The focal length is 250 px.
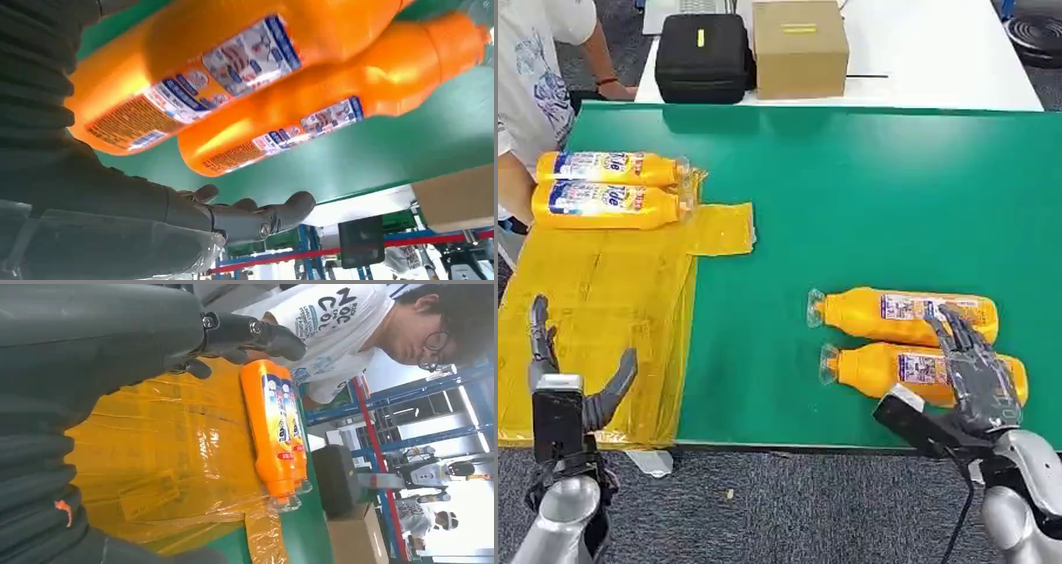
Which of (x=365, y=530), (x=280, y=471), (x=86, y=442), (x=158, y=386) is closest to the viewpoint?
(x=86, y=442)

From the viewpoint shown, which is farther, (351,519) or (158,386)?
(351,519)

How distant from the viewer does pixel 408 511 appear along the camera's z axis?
2812 mm

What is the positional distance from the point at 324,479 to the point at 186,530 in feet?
1.982

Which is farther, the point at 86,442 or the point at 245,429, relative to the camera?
the point at 245,429

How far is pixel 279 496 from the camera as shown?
458mm

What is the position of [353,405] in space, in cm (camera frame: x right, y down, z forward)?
(104.7, -20.7, 251.3)

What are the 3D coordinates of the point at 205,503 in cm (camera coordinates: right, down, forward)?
(-6.3, 11.0, 34.7)

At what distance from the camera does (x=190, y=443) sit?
0.353m

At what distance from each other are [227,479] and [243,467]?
0.060m

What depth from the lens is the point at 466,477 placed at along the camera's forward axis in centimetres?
250.8

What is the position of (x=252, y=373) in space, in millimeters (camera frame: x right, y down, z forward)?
(4, -105, 505)

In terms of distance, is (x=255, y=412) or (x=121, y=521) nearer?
(x=121, y=521)

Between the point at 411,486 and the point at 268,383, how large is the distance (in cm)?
294.0

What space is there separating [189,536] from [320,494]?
0.599m

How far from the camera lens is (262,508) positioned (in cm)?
48.0

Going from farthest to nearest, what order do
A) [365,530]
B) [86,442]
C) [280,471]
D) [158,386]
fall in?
[365,530], [280,471], [158,386], [86,442]

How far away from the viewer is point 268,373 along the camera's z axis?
1.651 feet

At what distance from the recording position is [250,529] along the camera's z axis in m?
0.430

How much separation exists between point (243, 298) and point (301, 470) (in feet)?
2.629

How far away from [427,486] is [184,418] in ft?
10.260

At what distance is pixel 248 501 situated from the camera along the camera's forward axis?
44.6 centimetres

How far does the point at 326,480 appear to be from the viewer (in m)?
0.819
